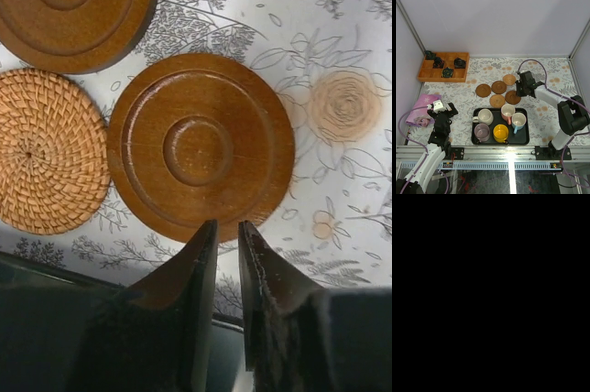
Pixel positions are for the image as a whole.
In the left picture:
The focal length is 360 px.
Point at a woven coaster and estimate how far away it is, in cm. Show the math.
Pixel: (35, 151)
Edges: (27, 67), (41, 234)
Apparent size = sqrt((41 - 27)^2 + (234 - 67)^2) = 168 px
True size ≈ 10.7 cm
Depth = focal length * true size / apparent size = 360 * 10.7 / 168 = 22.9 cm
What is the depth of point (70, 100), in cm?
21.5
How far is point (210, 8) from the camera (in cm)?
19.7
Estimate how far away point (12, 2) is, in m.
0.20
